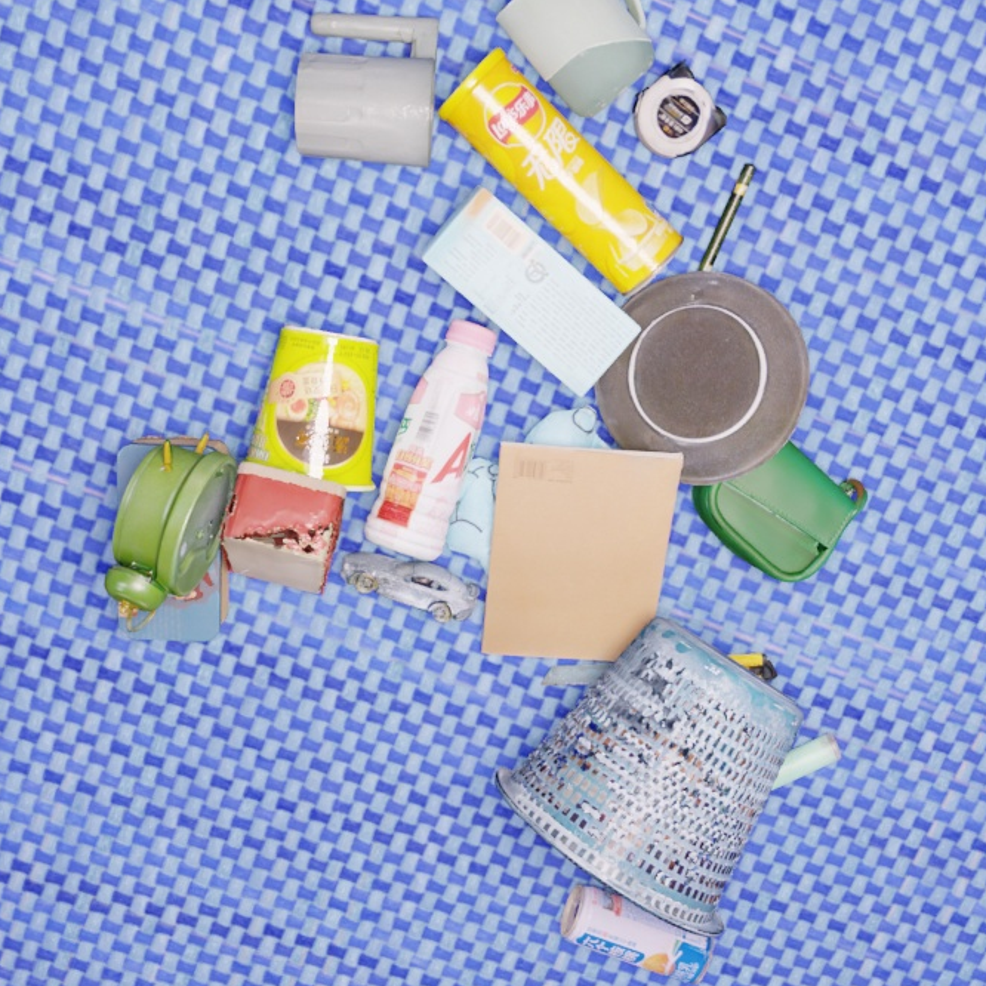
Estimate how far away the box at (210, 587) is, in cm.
114.1
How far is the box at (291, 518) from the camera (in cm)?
108.6
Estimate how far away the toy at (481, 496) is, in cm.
115.7
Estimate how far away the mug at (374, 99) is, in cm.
106.6
